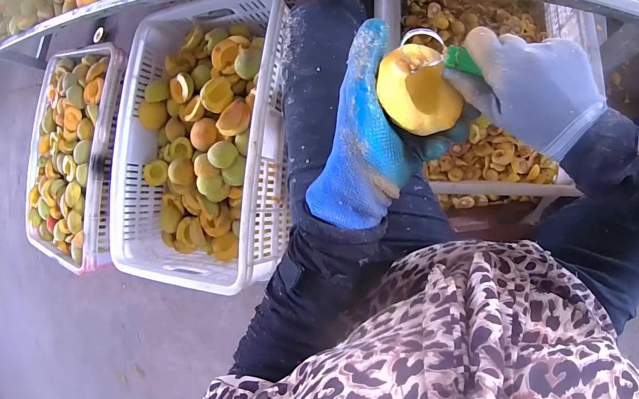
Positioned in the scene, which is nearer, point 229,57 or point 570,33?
point 570,33

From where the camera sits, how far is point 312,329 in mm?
295

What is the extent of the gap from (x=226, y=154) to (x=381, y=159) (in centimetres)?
42.5

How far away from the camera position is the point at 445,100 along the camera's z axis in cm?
26.2

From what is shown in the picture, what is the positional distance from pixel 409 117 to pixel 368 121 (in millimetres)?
31

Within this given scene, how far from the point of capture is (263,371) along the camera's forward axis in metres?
0.29

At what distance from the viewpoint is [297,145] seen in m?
0.41

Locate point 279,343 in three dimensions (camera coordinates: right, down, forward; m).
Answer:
(-0.037, 0.121, 0.292)

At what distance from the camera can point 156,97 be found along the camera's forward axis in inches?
27.14

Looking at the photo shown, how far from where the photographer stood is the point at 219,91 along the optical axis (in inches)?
24.48

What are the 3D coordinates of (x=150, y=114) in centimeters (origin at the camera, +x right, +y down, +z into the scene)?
(-36.1, -17.0, 70.0)

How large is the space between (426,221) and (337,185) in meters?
0.17

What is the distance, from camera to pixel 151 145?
72.4 cm

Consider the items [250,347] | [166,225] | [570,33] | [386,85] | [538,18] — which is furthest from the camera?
[166,225]

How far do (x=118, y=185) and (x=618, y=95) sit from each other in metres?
1.10

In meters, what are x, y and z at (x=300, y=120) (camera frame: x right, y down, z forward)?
(-0.022, -0.087, 0.399)

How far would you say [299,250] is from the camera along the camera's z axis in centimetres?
28.8

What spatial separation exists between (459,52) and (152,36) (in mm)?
687

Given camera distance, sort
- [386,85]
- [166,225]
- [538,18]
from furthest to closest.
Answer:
[166,225], [538,18], [386,85]

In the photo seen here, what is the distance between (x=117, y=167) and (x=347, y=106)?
1.955 ft

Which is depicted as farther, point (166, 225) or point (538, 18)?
point (166, 225)

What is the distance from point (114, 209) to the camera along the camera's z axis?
662 mm

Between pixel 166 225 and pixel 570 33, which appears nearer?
pixel 570 33
